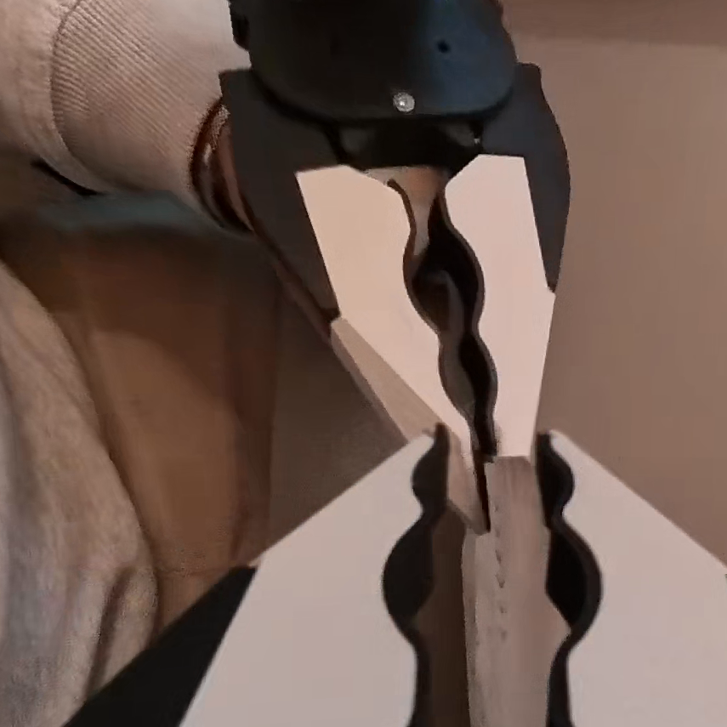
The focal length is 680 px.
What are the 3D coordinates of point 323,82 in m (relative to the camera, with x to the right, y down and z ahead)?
(-0.007, -0.069, 0.199)

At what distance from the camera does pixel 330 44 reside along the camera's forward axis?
20.4cm

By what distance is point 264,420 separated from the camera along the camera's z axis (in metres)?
0.376

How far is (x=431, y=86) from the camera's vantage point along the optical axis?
20.1 cm

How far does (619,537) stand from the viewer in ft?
0.301

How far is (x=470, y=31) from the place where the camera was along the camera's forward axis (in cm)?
21.0

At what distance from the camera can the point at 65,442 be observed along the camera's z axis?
0.363 meters

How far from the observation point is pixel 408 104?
200 millimetres

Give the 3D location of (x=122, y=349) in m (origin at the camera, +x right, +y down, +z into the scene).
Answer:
(-0.122, -0.001, 0.403)

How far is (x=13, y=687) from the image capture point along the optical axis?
0.298m

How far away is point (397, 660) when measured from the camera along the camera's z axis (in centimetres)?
7.5

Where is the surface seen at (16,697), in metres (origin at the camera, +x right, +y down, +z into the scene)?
(-0.143, 0.143, 0.298)
